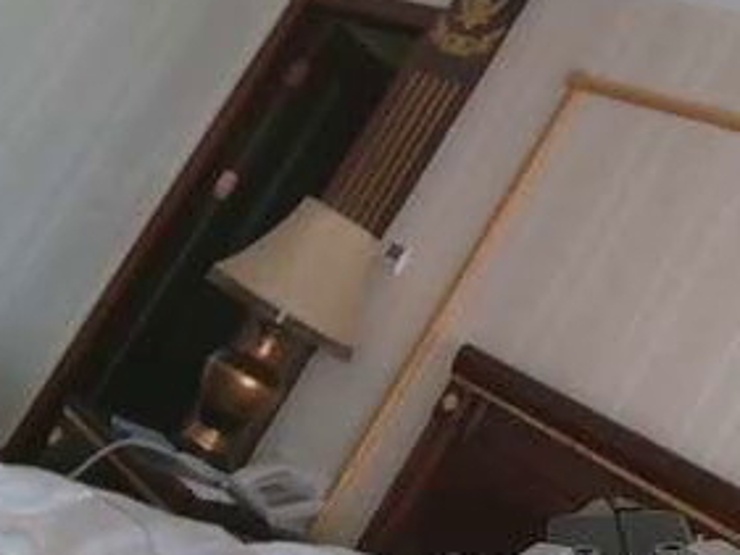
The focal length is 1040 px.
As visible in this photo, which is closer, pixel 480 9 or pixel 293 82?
pixel 480 9

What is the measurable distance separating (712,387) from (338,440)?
1087 mm

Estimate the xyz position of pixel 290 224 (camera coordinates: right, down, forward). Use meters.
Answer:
(-0.198, -0.139, 2.824)

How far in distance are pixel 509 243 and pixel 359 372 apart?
554 millimetres

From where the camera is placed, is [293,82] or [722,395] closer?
[722,395]

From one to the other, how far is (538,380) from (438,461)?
1.024ft

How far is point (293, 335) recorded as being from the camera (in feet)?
9.417

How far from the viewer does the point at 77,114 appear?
373.7 cm

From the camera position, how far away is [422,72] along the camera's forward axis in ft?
10.781

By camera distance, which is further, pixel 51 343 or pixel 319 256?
pixel 51 343

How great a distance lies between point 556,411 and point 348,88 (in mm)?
1901

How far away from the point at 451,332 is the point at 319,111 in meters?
1.458

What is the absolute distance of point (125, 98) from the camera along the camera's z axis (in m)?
3.813

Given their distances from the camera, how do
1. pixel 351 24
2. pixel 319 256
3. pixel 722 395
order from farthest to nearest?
pixel 351 24
pixel 319 256
pixel 722 395

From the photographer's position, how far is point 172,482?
2.432m

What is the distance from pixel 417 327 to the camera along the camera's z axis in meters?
2.842

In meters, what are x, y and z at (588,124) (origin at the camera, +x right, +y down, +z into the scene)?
(0.590, -0.413, 2.750)

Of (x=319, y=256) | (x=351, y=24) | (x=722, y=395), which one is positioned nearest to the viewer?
(x=722, y=395)

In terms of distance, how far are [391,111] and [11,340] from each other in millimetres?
1582

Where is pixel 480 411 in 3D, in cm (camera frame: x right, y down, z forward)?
(27.0, 32.4, 249.5)

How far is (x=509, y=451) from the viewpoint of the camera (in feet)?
7.838

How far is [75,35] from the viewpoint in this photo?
3.653 meters

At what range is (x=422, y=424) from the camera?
8.758ft
